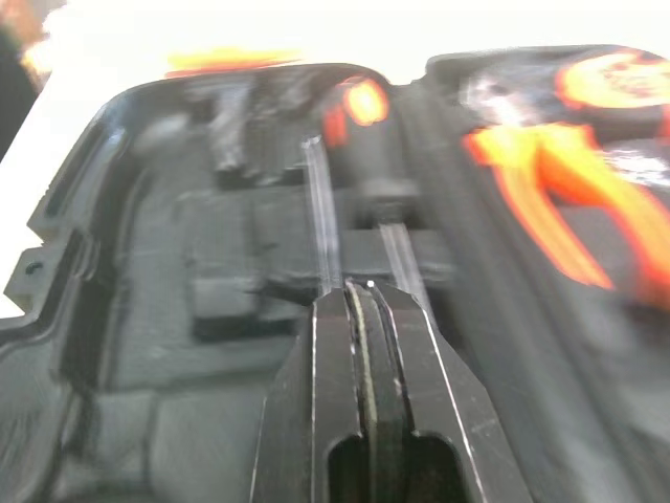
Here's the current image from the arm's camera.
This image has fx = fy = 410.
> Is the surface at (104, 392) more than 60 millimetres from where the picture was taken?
yes
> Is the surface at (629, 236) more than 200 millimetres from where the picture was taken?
no
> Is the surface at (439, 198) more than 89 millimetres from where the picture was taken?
yes
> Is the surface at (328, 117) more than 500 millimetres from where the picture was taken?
no
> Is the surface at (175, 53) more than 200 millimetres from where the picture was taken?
yes
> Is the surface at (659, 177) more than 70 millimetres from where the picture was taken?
yes
